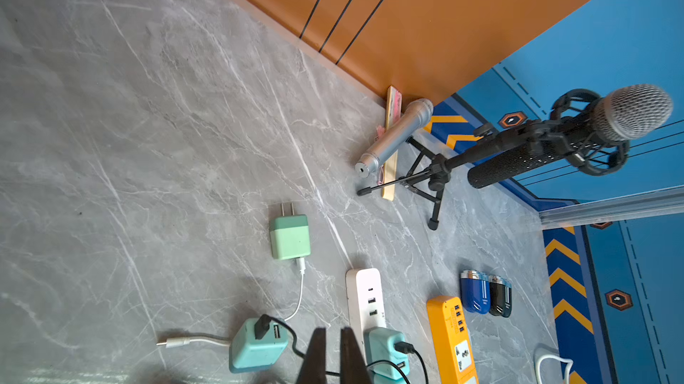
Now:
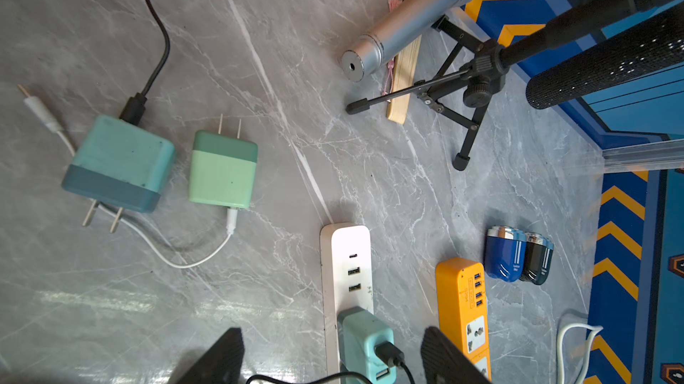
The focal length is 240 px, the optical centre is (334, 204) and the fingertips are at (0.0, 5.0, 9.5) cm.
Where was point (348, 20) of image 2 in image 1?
[354, 141]
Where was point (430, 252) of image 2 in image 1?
[420, 291]
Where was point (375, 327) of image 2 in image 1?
[392, 333]
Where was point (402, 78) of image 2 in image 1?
[389, 172]
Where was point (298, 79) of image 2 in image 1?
[328, 177]
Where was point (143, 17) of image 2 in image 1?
[249, 150]
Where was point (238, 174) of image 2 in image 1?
[302, 236]
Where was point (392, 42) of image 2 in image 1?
[383, 155]
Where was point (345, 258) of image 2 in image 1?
[365, 291]
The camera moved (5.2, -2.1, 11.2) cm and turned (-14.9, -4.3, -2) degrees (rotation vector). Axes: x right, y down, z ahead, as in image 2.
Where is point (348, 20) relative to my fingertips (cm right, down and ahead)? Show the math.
Same point in image 1: (354, 141)
Lens distortion: small, but non-square pixels can throw off triangulation
Depth by eye ≈ 23.8 cm
Right of the camera ≈ 1.4 cm
Down from the camera ≈ -17.2 cm
Offset = (right, down, depth) − fingertips = (1.4, -17.2, 23.8) − (0.0, 5.0, 9.5) = (1.4, -22.2, 14.3) cm
If I closed now, would that point be between the fingertips? no
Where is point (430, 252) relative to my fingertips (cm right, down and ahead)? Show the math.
Same point in image 1: (420, 291)
Lens distortion: small, but non-square pixels can throw off triangulation
Depth by eye ≈ 29.3 cm
Right of the camera ≈ 11.7 cm
Down from the camera ≈ 5.5 cm
Offset = (right, down, depth) − fingertips = (11.7, 5.5, 29.3) − (0.0, 5.0, 9.5) = (11.7, 0.5, 19.8) cm
If I closed now, would that point be between the fingertips? no
